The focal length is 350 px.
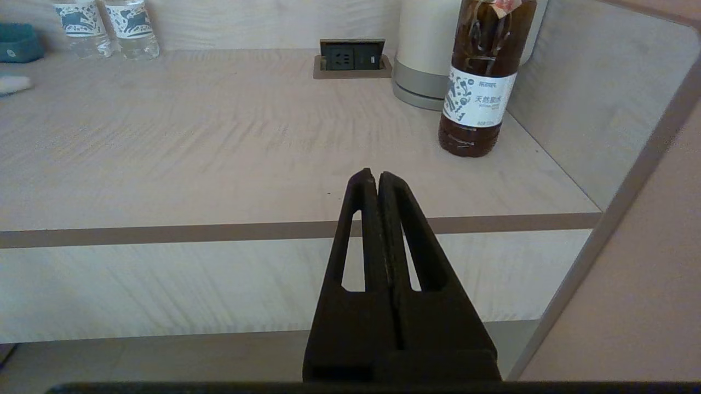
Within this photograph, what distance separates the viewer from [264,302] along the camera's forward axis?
0.416 meters

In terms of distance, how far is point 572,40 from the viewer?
0.397 metres

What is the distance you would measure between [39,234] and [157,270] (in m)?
0.113

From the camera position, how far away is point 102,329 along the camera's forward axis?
0.423m

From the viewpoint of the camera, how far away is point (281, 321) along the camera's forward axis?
444mm

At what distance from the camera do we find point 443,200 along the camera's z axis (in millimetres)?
384

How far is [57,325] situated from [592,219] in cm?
62.8

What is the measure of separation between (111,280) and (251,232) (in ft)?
0.545

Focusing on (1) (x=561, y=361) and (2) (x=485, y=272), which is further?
(1) (x=561, y=361)

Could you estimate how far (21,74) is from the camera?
0.653 meters

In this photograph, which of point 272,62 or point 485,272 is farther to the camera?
point 272,62

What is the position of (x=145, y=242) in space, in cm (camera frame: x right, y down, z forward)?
(-20.3, 4.3, 34.3)

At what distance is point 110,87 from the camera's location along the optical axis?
61.5 cm

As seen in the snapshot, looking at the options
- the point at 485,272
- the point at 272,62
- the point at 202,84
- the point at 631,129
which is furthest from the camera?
the point at 272,62

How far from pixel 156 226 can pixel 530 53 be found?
0.502 m

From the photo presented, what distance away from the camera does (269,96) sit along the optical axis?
1.956 feet

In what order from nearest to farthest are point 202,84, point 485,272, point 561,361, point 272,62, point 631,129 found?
point 631,129, point 485,272, point 561,361, point 202,84, point 272,62

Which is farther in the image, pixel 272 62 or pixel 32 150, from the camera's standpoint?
pixel 272 62

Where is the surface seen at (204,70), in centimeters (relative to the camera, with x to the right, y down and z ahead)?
(-29.2, -25.3, 69.4)

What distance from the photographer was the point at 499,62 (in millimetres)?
365

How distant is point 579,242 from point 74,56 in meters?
0.989

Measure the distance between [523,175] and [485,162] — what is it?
0.047m

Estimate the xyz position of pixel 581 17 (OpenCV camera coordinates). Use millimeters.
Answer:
(251, -198, 382)
